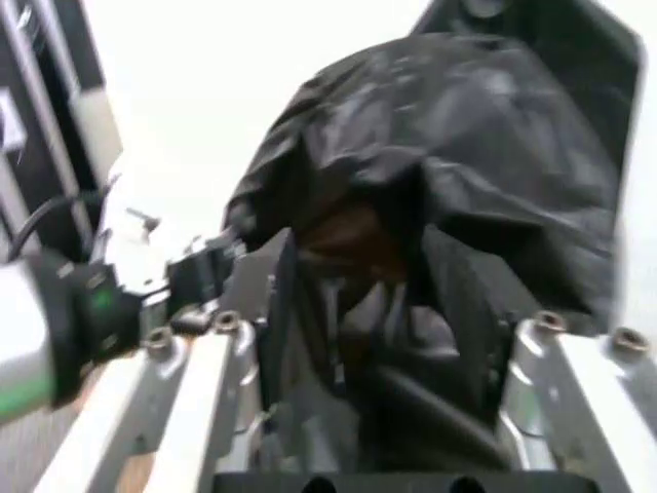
Operator: In this picture, how far from the camera is the spot at x=473, y=27?
(1) 40.3 cm (2) 182.2 cm (3) 85.7 cm (4) 19.0 cm
Robot: 1
Operator: Checking: how far is the spot at x=603, y=137 from my camera right now?
(1) 14.5 cm (2) 58.3 cm (3) 23.1 cm (4) 36.7 cm
Robot: 4
Operator: Please give distance of the spot at x=499, y=29 from the spot at x=603, y=137.
(1) 32.0 cm (2) 149.0 cm (3) 69.0 cm (4) 14.8 cm
Robot: 4
Operator: What's the z-distance of the spot at x=535, y=44 from the camera?
(1) 23.6 cm (2) 37.7 cm
Robot: 2
